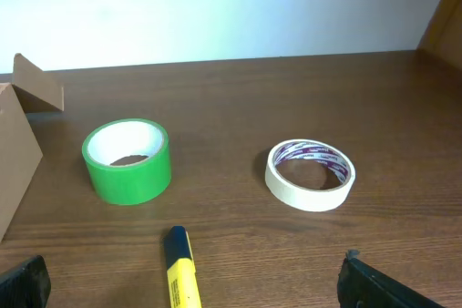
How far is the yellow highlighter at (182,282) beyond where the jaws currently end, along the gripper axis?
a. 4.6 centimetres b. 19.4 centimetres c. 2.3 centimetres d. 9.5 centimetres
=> d
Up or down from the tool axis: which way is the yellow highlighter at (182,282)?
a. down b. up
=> a
